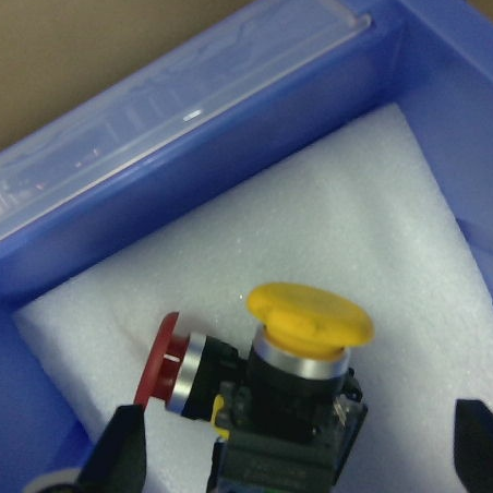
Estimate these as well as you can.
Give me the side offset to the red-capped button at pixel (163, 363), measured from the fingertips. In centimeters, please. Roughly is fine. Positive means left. 4
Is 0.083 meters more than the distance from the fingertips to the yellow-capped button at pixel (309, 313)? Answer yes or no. Yes
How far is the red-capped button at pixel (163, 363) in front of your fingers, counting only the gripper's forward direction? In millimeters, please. 12
